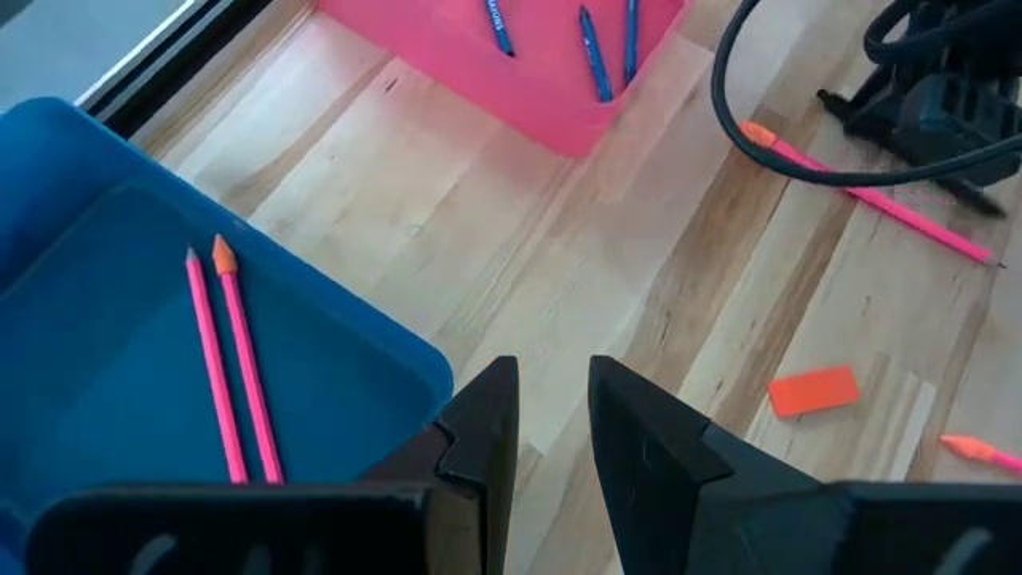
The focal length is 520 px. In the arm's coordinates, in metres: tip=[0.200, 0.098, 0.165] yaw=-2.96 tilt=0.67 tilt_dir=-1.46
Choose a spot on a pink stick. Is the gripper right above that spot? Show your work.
Pink stick: pixel (867, 194)
Going straight down, the gripper lands at: (515, 431)
Gap right in the image ~ 0.230 m
Gap up in the image ~ 0.150 m
Image right, in the arm's axes = (cos(yaw), sin(yaw)) = (cos(-2.96), sin(-2.96)) = (-0.984, -0.181)
Image up, in the arm's axes = (-sin(yaw), cos(yaw)) = (0.181, -0.984)
Move = gap right * image right + gap up * image up = 0.230 * (-0.984, -0.181) + 0.150 * (0.181, -0.984) = (-0.199, -0.189) m
New position = tip + move = (0.200, 0.098) + (-0.199, -0.189) = (0.001, -0.091) m
Distance to move = sqrt((-0.199)**2 + (-0.189)**2) = 0.274 m
Lined up (within 0.02 m)? 0.274 >= 0.02, so no
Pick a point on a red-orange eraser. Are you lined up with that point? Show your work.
Red-orange eraser: pixel (818, 390)
Going straight down, the gripper lands at: (515, 431)
Gap right in the image ~ 0.177 m
Gap up in the image ~ 0.023 m
Image right, in the arm's axes = (cos(yaw), sin(yaw)) = (cos(-2.96), sin(-2.96)) = (-0.984, -0.181)
Image up, in the arm's axes = (-sin(yaw), cos(yaw)) = (0.181, -0.984)
Move = gap right * image right + gap up * image up = 0.177 * (-0.984, -0.181) + 0.023 * (0.181, -0.984) = (-0.170, -0.055) m
New position = tip + move = (0.200, 0.098) + (-0.170, -0.055) = (0.030, 0.043) m
Distance to move = sqrt((-0.170)**2 + (-0.055)**2) = 0.179 m
Lined up (within 0.02 m)? 0.179 >= 0.02, so no
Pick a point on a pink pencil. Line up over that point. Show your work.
Pink pencil: pixel (200, 297)
Going straight down, the gripper lands at: (515, 431)
Gap right in the image ~ -0.179 m
Gap up in the image ~ 0.072 m
Image right, in the arm's axes = (cos(yaw), sin(yaw)) = (cos(-2.96), sin(-2.96)) = (-0.984, -0.181)
Image up, in the arm's axes = (-sin(yaw), cos(yaw)) = (0.181, -0.984)
Move = gap right * image right + gap up * image up = -0.179 * (-0.984, -0.181) + 0.072 * (0.181, -0.984) = (0.189, -0.038) m
New position = tip + move = (0.200, 0.098) + (0.189, -0.038) = (0.389, 0.060) m
Distance to move = sqrt(0.189**2 + (-0.038)**2) = 0.193 m
Already lined up (within 0.02 m)? 0.193 >= 0.02, so no
